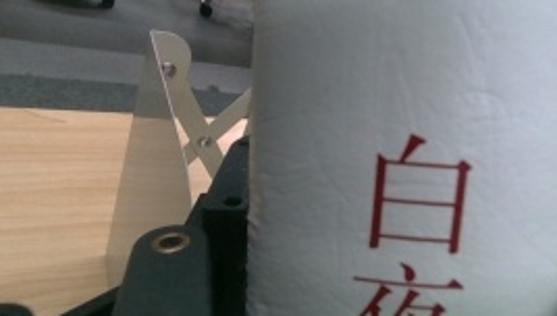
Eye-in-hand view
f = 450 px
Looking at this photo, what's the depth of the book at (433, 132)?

Somewhere near 5.5 centimetres.

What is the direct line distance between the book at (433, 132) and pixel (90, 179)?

Close to 35.4 centimetres.

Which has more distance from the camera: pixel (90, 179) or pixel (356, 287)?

Pixel (90, 179) is the farther one.

